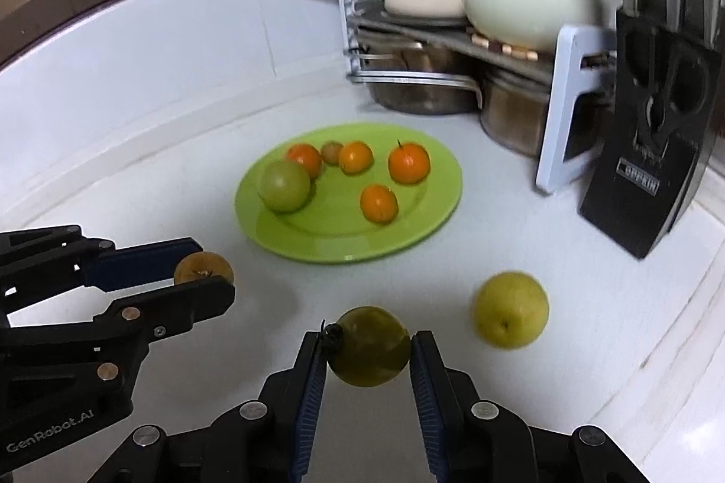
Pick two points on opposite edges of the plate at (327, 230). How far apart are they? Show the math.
Real span ~ 21.5 cm
Edge pixels: (237, 213), (461, 172)
Apparent span = sqrt((461 - 237)**2 + (213 - 172)**2) = 228 px
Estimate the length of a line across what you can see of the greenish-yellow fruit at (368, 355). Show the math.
Real span ~ 2.7 cm
Edge pixels: (361, 386), (381, 309)
Apparent span = sqrt((381 - 361)**2 + (386 - 309)**2) = 80 px
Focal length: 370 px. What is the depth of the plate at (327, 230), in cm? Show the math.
Depth = focal length * real span / apparent span = 370 * 21.5 / 228 = 34.9 cm
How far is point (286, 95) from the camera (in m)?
0.550
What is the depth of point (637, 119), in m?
0.221
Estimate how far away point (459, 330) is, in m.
0.240
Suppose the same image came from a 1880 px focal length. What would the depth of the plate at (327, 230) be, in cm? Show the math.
Depth = focal length * real span / apparent span = 1880 * 21.5 / 228 = 177.3 cm
